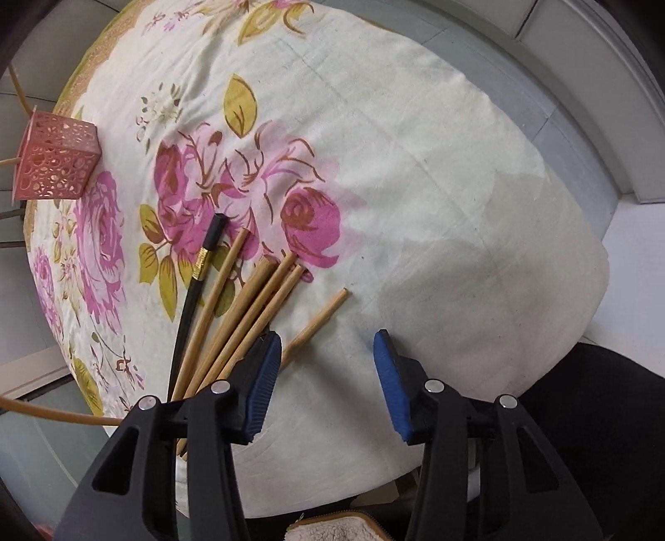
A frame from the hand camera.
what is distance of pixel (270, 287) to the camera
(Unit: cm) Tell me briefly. 13.1 centimeters from the camera.
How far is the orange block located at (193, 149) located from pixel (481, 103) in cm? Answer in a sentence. I don't see any orange block in this image.
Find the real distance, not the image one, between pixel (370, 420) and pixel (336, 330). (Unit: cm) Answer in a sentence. That's roughly 5.9 centimeters.
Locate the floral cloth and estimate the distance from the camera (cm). (416, 167), 10.6 centimeters
